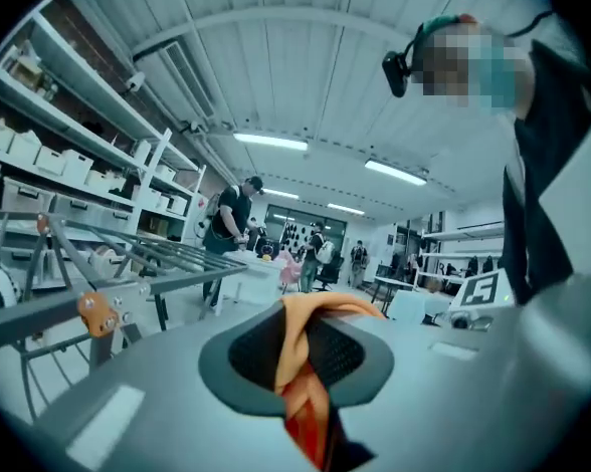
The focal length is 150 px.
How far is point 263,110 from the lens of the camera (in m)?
1.887

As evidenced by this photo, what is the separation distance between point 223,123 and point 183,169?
113.9 cm

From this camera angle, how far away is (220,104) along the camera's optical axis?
1.777 m

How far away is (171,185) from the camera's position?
1666 mm

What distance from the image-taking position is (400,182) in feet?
9.430

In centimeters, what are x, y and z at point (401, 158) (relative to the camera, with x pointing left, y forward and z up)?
(-188.5, 218.2, 134.7)

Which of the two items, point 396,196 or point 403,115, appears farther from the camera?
point 396,196

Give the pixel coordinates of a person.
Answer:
(232, 221)

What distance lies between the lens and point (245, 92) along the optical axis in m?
1.550

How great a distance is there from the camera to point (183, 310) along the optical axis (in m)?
1.361

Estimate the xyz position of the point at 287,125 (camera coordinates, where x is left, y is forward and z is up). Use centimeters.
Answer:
(11.3, 214.1, 183.2)

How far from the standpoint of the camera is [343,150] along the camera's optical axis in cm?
237.5

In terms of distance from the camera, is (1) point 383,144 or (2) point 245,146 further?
(2) point 245,146

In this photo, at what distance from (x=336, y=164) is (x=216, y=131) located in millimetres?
2525

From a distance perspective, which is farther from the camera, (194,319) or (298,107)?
(298,107)

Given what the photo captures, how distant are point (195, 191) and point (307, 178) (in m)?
2.823

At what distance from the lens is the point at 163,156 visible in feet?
5.602

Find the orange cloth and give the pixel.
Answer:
(305, 373)

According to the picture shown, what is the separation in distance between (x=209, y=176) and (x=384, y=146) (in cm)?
391.7
